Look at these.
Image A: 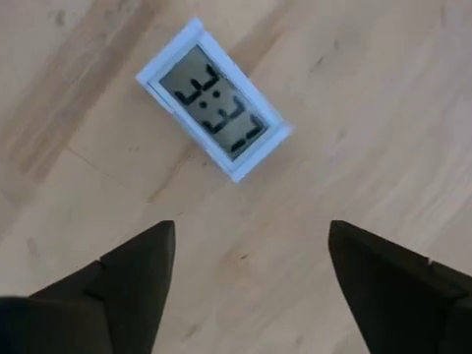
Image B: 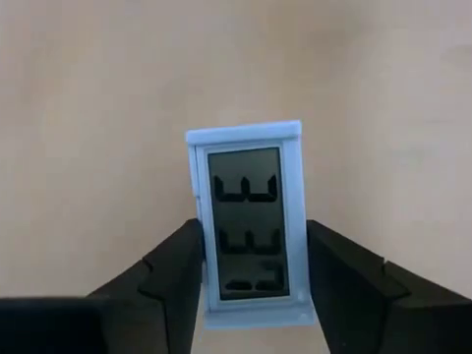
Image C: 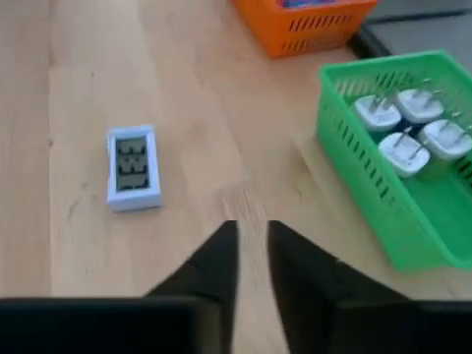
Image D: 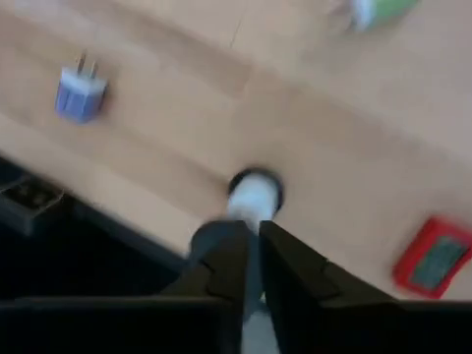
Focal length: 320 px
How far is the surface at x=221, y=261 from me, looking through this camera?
7.4 cm
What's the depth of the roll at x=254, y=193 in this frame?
23.6 cm
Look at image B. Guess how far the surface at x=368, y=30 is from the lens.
14.9 cm
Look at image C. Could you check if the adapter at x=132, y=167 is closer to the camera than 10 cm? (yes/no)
No
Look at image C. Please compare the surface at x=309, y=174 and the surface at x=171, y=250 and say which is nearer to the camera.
The surface at x=171, y=250
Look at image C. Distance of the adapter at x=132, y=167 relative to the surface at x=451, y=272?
22.2 cm
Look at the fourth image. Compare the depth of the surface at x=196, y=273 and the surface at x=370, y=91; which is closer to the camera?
The surface at x=196, y=273
